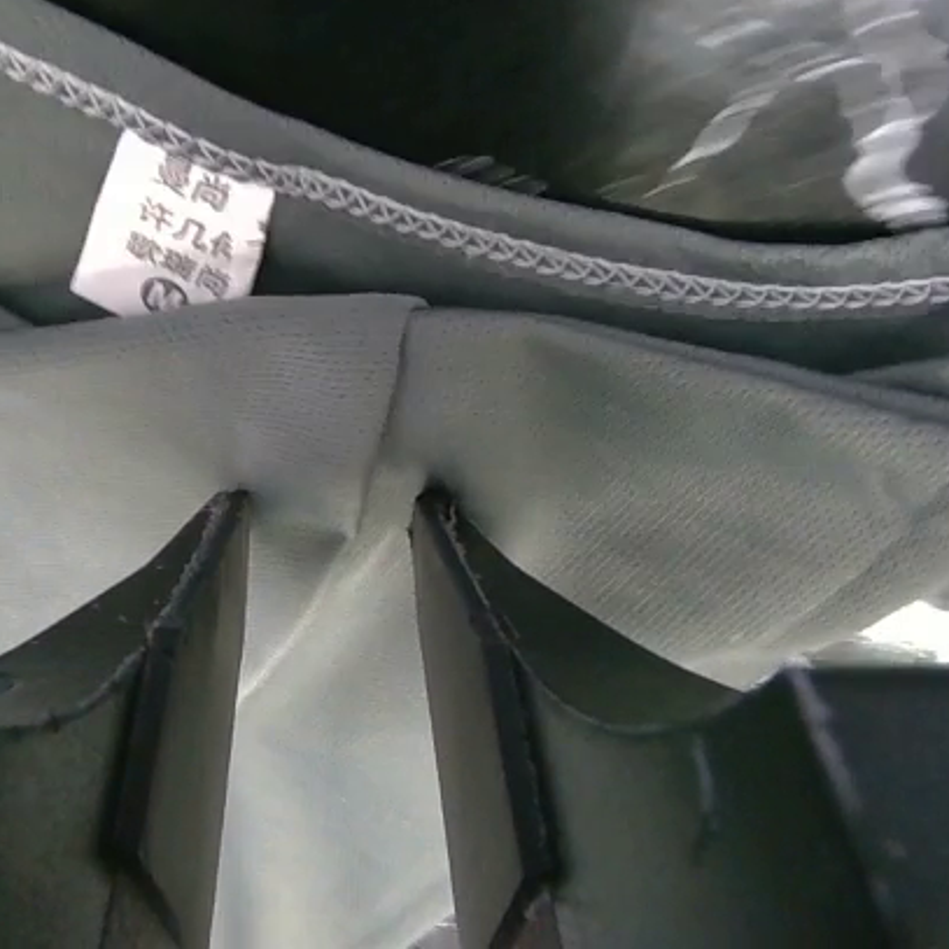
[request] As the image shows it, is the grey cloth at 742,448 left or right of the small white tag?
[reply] right
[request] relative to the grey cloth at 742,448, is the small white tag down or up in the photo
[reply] up
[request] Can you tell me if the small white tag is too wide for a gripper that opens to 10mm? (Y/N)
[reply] Y.
